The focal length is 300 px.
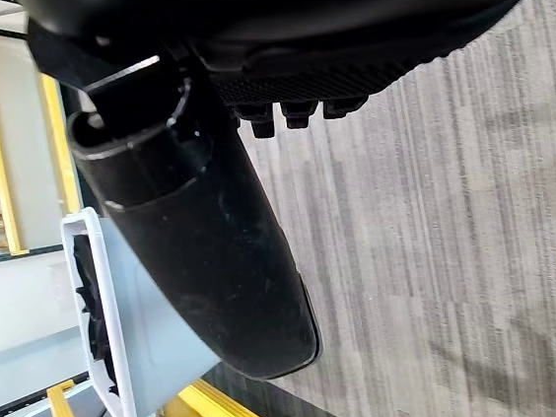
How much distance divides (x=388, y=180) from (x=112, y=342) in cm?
68.9

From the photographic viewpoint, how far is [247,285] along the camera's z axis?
0.06 metres

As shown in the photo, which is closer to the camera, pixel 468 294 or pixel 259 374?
pixel 259 374

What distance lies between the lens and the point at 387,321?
27.19 inches

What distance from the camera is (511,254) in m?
0.52

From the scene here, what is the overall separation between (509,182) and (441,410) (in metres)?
0.48

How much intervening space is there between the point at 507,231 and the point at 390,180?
21.7 centimetres

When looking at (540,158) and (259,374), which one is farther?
(540,158)

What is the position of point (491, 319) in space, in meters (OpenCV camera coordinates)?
(0.382, 0.200, 0.546)

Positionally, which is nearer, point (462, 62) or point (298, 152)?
point (462, 62)

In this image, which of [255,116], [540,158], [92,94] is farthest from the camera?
[540,158]

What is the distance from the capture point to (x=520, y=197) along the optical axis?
0.50 metres

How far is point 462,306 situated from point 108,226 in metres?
0.74

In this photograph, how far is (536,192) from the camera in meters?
0.48

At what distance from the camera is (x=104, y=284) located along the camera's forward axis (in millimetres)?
617

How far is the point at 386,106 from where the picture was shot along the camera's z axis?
0.63 metres

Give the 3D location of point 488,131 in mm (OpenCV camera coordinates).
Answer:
(355, -130, 516)

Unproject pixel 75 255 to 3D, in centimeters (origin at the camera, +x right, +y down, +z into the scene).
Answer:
(-62.4, 14.6, 88.2)

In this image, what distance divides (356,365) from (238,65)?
85.8cm

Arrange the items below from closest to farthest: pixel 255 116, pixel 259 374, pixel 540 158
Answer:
pixel 259 374 → pixel 255 116 → pixel 540 158

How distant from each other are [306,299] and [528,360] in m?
0.64

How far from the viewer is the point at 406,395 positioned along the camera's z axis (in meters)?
0.68

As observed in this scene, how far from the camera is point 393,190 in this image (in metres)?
0.64
